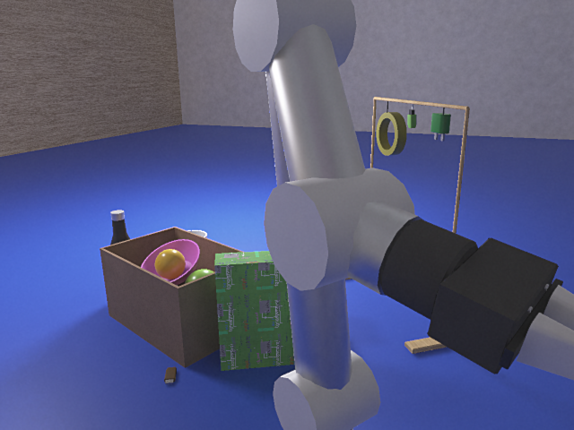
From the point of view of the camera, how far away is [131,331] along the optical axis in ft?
3.300

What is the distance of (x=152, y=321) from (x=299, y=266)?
2.023 feet

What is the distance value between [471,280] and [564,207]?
1860 mm

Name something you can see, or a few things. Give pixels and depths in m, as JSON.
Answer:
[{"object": "box", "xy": [252, 312], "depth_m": 0.839}, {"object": "plug", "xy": [440, 124], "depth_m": 0.881}]

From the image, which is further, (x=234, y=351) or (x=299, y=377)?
(x=234, y=351)

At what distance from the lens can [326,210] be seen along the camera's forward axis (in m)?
0.370

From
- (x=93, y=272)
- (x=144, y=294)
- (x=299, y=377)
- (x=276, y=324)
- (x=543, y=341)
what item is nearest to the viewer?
(x=543, y=341)

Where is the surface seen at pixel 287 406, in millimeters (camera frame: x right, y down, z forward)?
(1, 250, 593)

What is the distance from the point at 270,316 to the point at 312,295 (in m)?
0.319

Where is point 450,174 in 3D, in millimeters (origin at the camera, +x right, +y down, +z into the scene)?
(899, -224, 2500)

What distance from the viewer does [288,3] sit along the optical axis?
466 mm

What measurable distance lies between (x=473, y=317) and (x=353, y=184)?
0.151 metres

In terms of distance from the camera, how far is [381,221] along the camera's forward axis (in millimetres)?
374

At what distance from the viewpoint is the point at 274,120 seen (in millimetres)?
527

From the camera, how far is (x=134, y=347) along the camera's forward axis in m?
0.947

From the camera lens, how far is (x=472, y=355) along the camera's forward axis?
32.3cm

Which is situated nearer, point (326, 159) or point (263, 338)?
point (326, 159)

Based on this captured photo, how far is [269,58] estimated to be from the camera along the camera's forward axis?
0.486 m
